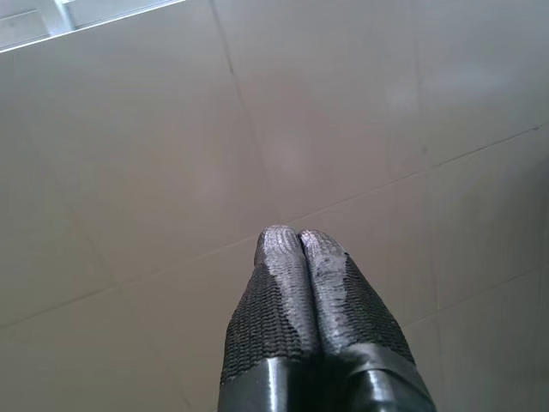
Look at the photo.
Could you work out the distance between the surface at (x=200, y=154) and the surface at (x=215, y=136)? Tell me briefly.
Somewhere around 1.0 inches.

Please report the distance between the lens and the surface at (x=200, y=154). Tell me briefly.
Roughly 14.1 inches.

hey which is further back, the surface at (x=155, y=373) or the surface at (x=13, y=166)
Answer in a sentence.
It would be the surface at (x=155, y=373).

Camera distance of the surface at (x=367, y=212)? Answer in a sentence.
That's 17.4 inches.

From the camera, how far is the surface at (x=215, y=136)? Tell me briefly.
About 14.0 inches.

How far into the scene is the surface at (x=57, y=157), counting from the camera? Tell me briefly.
12.8 inches, roughly.

